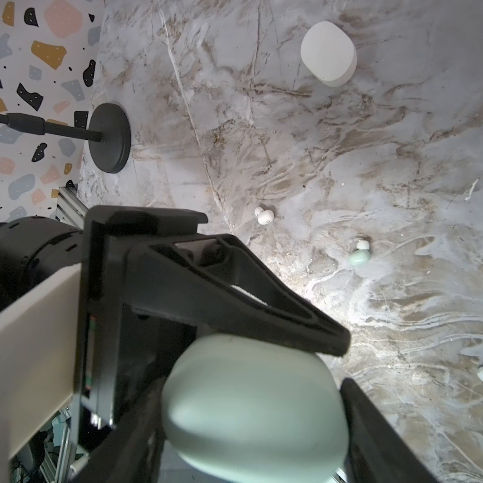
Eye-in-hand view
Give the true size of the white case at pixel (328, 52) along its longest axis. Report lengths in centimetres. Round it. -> ~6 centimetres
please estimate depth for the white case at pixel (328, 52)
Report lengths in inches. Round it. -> ~10 inches
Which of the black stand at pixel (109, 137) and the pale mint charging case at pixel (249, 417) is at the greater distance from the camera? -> the black stand
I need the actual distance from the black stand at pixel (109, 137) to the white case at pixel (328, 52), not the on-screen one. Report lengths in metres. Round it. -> ~0.39 metres
